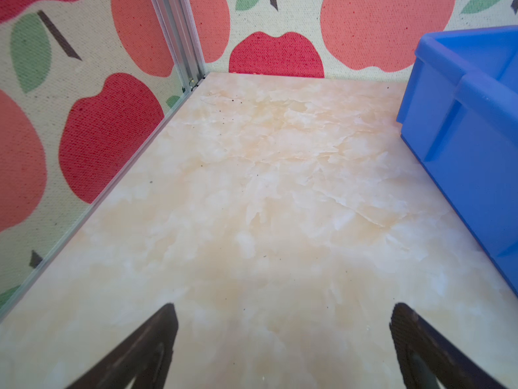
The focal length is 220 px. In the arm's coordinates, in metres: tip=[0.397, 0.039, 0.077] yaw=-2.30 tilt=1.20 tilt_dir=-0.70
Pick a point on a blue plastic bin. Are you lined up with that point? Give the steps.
Blue plastic bin: pixel (501, 116)
Where the gripper would land, going straight down: (289, 344)
Offset right in the picture ≈ 0.133 m
Offset up in the picture ≈ 0.092 m
Picture right, in the arm's axes = (cos(yaw), sin(yaw)) = (cos(-2.30), sin(-2.30)) = (-0.666, -0.746)
Picture up, in the arm's axes = (-sin(yaw), cos(yaw)) = (0.746, -0.666)
Move = offset right · picture right + offset up · picture up = 0.133 · (-0.666, -0.746) + 0.092 · (0.746, -0.666) = (-0.020, -0.160) m
Goal = tip + move = (0.397, 0.039) + (-0.020, -0.160) = (0.377, -0.121) m
Length of the move = √((-0.020)² + (-0.160)²) = 0.161 m
Lined up (within 0.02 m)? 0.161 ≥ 0.02, so no
